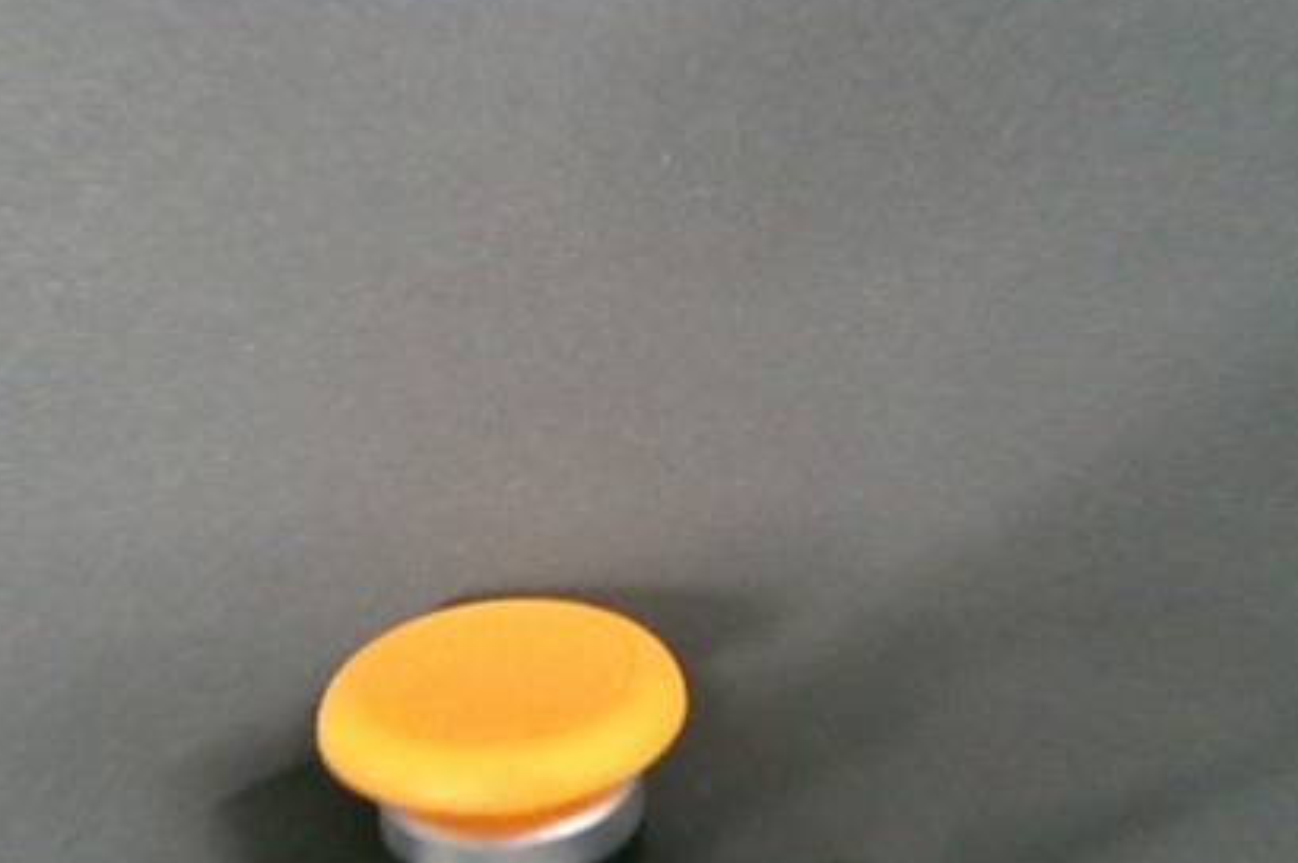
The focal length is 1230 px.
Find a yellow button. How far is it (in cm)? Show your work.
Pixel: (490, 715)
Opposite edges: (318, 717), (683, 717)
Span in pixels = 683 - 318 = 365 px
True span ≈ 3.9 cm
Distance from the camera = focal length × true span / span in pixels = 1230 × 3.9 / 365 = 13.1 cm
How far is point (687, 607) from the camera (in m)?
0.15
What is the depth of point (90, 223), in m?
0.14
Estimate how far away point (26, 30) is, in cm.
13.4
